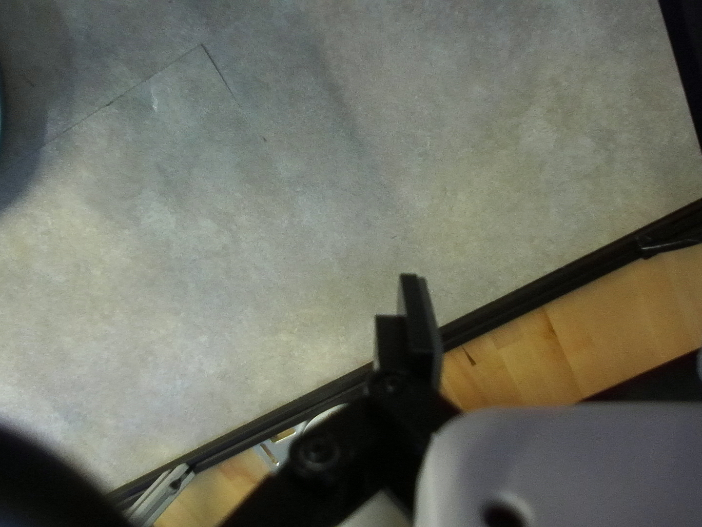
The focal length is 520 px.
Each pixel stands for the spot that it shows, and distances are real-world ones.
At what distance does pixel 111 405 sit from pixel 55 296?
4.68 inches

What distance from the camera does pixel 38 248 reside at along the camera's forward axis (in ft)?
1.369

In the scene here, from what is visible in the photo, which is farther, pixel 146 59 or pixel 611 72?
pixel 611 72

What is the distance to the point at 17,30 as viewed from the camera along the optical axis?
355 millimetres

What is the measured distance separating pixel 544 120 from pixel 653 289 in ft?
0.640

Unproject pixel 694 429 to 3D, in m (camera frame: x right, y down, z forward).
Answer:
(0.049, 0.024, 0.075)

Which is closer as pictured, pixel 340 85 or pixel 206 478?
pixel 340 85

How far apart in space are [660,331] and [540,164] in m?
0.212

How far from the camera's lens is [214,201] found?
0.412m

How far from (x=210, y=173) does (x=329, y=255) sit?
0.117 metres

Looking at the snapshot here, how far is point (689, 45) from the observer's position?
38.8 cm

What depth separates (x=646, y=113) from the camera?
16.08 inches

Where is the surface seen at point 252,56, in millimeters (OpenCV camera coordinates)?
(-72, -151, 372)

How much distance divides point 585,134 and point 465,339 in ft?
0.646

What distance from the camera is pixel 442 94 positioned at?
392 millimetres

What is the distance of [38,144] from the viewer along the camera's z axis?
0.386 metres

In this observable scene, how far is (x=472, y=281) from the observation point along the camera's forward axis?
1.494ft

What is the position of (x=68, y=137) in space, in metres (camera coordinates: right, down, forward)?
(-0.215, -0.096, 0.385)

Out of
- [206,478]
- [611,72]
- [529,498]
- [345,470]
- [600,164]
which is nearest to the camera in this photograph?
[529,498]

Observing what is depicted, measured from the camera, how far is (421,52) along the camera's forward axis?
38.0 cm

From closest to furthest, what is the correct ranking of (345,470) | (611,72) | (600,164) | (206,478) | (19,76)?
(345,470)
(19,76)
(611,72)
(600,164)
(206,478)

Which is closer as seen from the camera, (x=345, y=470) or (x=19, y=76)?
(x=345, y=470)
